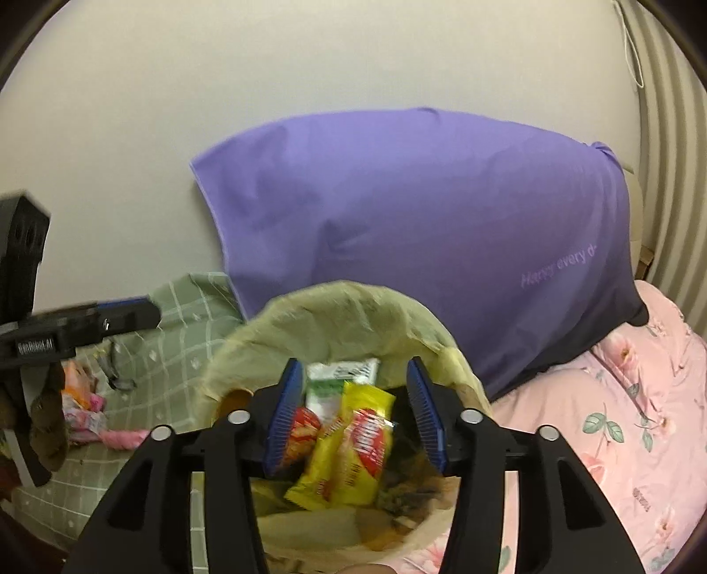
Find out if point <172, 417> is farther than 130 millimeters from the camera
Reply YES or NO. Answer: YES
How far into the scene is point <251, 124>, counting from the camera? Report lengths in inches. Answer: 12.1 inches, roughly.
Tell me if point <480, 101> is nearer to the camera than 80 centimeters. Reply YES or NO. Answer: YES
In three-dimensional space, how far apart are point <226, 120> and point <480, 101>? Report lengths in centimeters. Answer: About 44.3 centimeters.
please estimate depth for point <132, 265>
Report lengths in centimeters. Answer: Close to 33.9 centimeters.
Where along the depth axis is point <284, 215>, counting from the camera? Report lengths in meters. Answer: Its depth is about 0.294 meters.
